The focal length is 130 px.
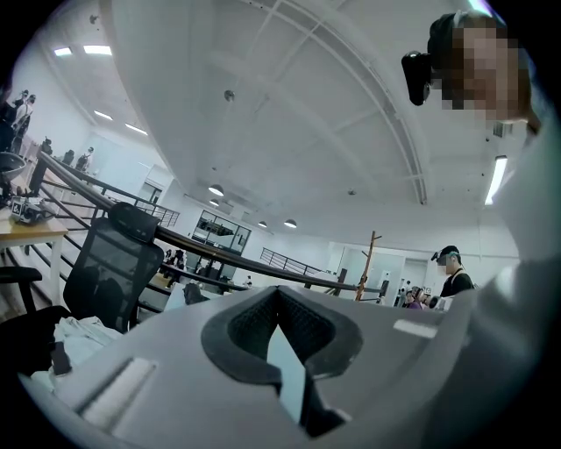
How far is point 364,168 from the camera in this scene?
2.84 m

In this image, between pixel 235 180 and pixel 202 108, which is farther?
pixel 235 180

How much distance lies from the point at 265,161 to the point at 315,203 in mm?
2537

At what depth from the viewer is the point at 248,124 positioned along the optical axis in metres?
2.66

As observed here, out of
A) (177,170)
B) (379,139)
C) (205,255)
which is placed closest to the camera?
(205,255)

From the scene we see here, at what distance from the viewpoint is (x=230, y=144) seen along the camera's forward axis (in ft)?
10.91

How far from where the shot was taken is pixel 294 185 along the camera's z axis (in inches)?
175.87

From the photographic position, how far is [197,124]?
105.60 inches

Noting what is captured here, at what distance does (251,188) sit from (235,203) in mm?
1597

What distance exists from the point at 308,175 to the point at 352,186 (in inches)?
53.88

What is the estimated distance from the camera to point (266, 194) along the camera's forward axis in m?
5.59

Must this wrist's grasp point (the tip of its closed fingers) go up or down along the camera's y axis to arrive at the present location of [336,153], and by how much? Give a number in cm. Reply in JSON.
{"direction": "up", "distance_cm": 166.5}

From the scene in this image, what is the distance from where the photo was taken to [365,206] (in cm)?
421.2

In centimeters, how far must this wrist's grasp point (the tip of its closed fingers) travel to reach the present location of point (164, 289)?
105.2

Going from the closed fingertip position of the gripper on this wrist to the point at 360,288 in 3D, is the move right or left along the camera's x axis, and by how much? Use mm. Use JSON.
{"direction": "right", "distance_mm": 881}

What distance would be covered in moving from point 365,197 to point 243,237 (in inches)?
236.26

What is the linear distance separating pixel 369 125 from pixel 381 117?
11.11 inches

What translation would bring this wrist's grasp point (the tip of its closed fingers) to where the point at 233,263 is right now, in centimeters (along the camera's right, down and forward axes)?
(-32.4, 24.5, 78.6)

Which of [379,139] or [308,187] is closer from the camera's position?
[379,139]

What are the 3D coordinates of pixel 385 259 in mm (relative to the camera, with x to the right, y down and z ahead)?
(4110, 1434, 4173)

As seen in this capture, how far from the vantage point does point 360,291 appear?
1189 millimetres

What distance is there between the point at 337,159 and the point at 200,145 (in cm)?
401.4

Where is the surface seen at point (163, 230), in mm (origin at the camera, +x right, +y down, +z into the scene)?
(-714, 53, 677)

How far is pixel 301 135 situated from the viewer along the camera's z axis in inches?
103.68

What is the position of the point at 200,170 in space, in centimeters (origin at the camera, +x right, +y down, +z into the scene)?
(-317.8, -210.4, 479.4)

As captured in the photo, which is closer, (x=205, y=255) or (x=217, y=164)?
(x=205, y=255)

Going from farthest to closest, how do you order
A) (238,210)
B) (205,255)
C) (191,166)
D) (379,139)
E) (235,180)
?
(238,210)
(235,180)
(191,166)
(379,139)
(205,255)
